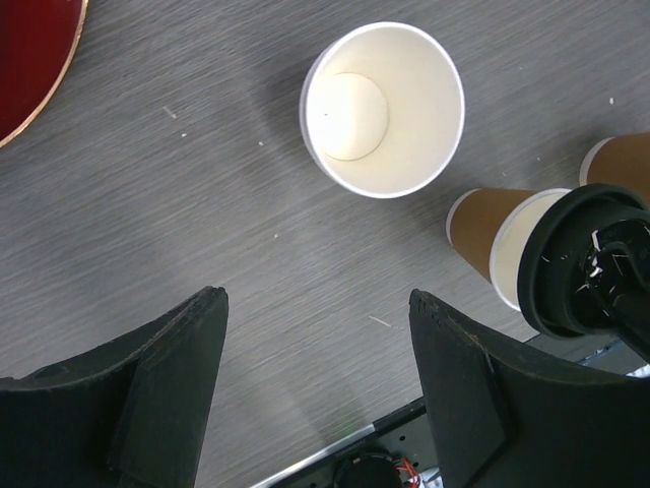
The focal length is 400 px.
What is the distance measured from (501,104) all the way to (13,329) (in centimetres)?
42.8

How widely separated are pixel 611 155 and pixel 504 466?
0.346m

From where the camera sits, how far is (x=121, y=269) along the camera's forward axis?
30.9 cm

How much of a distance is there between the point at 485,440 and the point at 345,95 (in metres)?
0.251

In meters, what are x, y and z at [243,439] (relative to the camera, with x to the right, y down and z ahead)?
(-0.078, 0.183, 0.374)

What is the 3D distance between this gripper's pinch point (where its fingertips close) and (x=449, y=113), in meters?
0.139

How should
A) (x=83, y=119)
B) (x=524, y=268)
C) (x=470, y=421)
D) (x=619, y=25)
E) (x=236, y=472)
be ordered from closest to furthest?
1. (x=470, y=421)
2. (x=524, y=268)
3. (x=83, y=119)
4. (x=619, y=25)
5. (x=236, y=472)

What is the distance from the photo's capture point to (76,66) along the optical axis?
0.265 metres

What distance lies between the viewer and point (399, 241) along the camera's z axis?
34.6cm

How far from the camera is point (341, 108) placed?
28.5cm

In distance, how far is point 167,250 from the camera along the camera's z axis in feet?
1.020

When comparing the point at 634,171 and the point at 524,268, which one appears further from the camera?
the point at 634,171

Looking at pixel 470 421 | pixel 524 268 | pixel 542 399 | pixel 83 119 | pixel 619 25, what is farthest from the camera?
pixel 619 25

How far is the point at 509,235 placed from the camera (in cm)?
25.3

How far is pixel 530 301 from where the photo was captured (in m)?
0.207

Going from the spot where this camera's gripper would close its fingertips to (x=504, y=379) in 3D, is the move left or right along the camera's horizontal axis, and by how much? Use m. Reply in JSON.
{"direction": "right", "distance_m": 0.036}

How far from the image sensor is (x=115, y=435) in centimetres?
6.9

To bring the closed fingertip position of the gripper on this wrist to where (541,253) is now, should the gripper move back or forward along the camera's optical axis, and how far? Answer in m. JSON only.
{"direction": "forward", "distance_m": 0.053}

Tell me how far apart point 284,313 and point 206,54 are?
0.688 ft

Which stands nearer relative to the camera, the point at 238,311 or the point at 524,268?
the point at 524,268

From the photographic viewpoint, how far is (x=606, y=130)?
35.2cm

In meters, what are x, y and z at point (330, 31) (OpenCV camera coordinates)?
(0.003, -0.156, 0.288)

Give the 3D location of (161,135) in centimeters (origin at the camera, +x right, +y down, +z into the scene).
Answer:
(-11.9, -8.0, 28.7)

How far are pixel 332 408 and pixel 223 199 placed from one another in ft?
0.731

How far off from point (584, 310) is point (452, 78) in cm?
14.3

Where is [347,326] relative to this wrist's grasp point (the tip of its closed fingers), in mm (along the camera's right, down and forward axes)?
(23, 55, 211)

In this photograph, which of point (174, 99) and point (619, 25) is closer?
point (174, 99)
